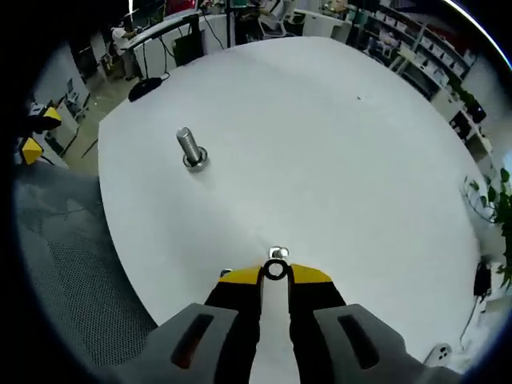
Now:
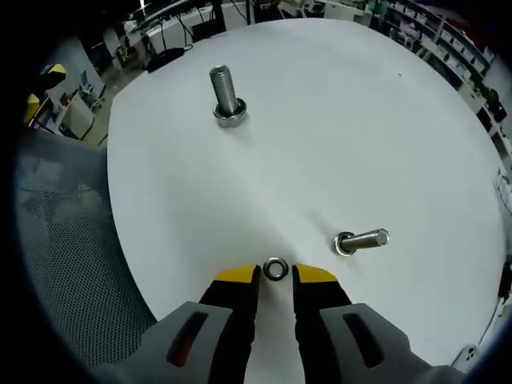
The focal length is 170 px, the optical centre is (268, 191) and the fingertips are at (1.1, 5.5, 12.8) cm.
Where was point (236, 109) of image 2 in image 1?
[200, 157]
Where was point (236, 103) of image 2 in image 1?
[199, 153]
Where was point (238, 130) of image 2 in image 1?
[202, 173]
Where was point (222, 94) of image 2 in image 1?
[187, 148]
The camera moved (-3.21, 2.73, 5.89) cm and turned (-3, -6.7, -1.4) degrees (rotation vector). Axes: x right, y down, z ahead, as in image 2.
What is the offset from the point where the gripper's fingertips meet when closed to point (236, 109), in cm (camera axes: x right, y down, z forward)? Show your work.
In image 1: (200, 157)
Lens distortion: too large to triangulate
Depth ≈ 16.1 cm
Right of the camera ≈ -3.4 cm
Down from the camera ≈ -8.6 cm
Offset = (right, down, depth) - fingertips = (-3.4, -8.6, 16.1) - (1.1, 5.5, 12.8) = (-4.5, -14.1, 3.3) cm
Between the fingers? no
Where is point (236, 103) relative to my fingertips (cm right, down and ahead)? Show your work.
In image 1: (199, 153)
Lens distortion: too large to triangulate
Depth ≈ 15.6 cm
Right of the camera ≈ -3.3 cm
Down from the camera ≈ -9.0 cm
Offset = (right, down, depth) - fingertips = (-3.3, -9.0, 15.6) - (1.1, 5.5, 12.8) = (-4.4, -14.5, 2.8) cm
Between the fingers? no
